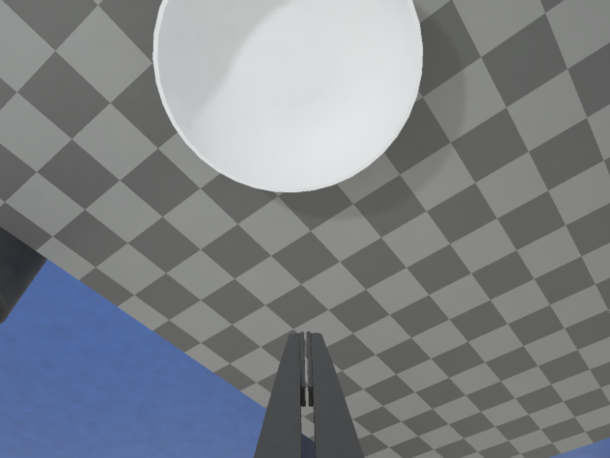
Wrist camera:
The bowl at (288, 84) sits 28.7 cm from the gripper's fingertips.
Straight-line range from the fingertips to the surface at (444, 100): 31.9 cm.
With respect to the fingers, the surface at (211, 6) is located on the left.
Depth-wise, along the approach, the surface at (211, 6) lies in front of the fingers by 27.5 cm.
